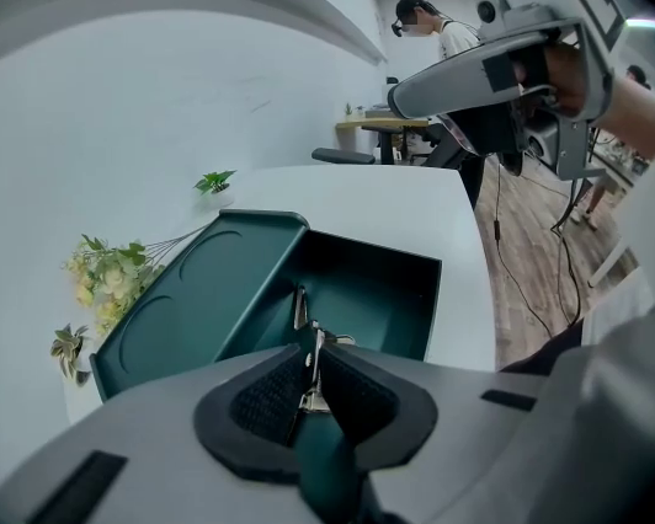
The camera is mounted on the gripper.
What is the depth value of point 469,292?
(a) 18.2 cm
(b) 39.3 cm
(a) 18.2 cm
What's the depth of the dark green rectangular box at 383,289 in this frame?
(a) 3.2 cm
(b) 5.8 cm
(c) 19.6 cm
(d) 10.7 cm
(c) 19.6 cm
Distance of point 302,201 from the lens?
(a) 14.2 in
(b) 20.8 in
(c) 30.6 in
(a) 14.2 in
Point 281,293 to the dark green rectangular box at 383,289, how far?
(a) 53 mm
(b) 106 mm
(b) 106 mm
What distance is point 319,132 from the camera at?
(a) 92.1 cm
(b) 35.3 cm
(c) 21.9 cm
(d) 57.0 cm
(a) 92.1 cm
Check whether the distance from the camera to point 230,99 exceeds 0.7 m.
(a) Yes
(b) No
(b) No
